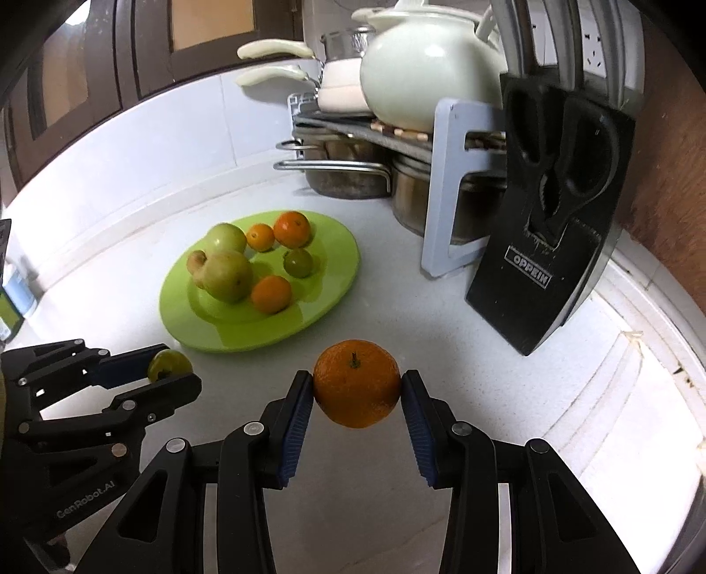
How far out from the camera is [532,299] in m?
0.173

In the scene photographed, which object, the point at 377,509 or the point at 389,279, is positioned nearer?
the point at 377,509

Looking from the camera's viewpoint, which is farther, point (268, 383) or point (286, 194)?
point (286, 194)

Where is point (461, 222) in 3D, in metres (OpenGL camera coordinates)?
(0.118, 0.091, -0.281)

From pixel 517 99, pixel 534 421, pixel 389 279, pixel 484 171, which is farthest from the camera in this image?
pixel 389 279

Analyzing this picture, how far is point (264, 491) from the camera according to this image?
0.446 feet

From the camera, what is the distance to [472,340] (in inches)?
8.38

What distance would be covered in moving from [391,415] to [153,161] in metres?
0.567

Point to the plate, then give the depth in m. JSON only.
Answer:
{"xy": [327, 305], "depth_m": 0.218}

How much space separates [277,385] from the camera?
0.191m

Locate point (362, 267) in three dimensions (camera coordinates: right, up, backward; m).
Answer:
(0.005, 0.038, -0.283)

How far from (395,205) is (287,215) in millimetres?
142

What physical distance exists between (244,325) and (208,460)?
166 millimetres

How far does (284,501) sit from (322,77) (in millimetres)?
496

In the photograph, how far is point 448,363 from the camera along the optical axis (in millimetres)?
200

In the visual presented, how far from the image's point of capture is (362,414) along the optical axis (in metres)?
0.107

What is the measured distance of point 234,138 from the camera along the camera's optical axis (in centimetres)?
41.4

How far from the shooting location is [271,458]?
68 millimetres
